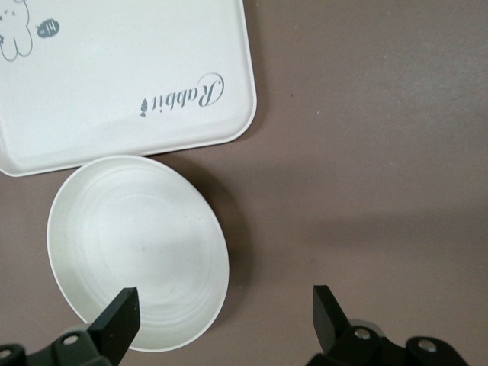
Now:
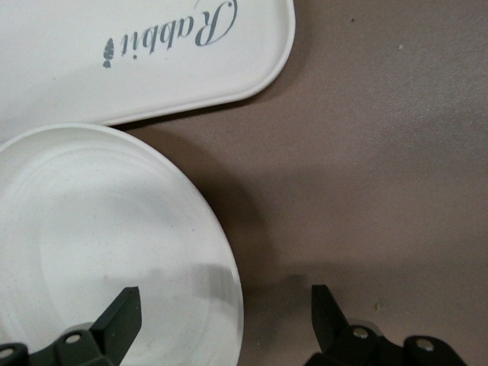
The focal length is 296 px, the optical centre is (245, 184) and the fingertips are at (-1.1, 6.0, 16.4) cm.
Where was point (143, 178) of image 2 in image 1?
[167, 186]
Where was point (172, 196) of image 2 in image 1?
[186, 197]
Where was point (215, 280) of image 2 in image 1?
[213, 249]
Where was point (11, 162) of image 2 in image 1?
[83, 176]
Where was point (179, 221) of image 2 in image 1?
[190, 213]
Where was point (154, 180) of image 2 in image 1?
[174, 188]
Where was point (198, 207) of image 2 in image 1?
[202, 204]
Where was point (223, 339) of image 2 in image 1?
[217, 285]
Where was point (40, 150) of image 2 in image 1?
[101, 169]
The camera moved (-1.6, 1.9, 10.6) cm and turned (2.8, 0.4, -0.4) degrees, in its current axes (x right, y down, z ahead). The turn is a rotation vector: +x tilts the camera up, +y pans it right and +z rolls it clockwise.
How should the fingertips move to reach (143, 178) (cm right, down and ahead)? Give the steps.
Same point in image 1: (167, 186)
Lens distortion: small, but the shift is too small to rely on once the turn is undone
Estimated depth ≈ 17.4 cm
Right of the camera = (x - centre x) · depth / focal length = (143 - 245) · 17.4 / 296 = -6.0 cm
Down from the camera = (y - centre y) · depth / focal length = (178 - 184) · 17.4 / 296 = -0.4 cm
Offset = (right, down, depth) - fingertips = (-6.0, -0.4, 17.4) - (-1.1, 6.0, 16.4) = (-4.9, -6.4, 1.0) cm
Would closing now pinch that exact spot? no
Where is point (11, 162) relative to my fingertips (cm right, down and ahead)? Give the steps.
Same point in image 1: (83, 176)
Lens distortion: small
Corrected for the turn = (83, 176) rotated by (-2.8, -0.4, 0.4) degrees = (80, 189)
Parallax in x = 80 - 11 = 69 px
Pixels from centre = 80 - 245 = -165 px
Depth = (focal length · move right - pixels from centre · move ahead) / parallax = (296 · (-1.6) - (-165) · 10.6) / 69 = (-473.6 - (-1749)) / 69 = 1275.4 / 69 = 18.5 cm
Right of the camera ≈ -14.9 cm
Down from the camera ≈ -1.4 cm
Offset = (right, down, depth) - fingertips = (-14.9, -1.4, 18.5) - (-1.1, 6.0, 16.4) = (-13.8, -7.4, 2.1) cm
Would closing now pinch that exact spot? no
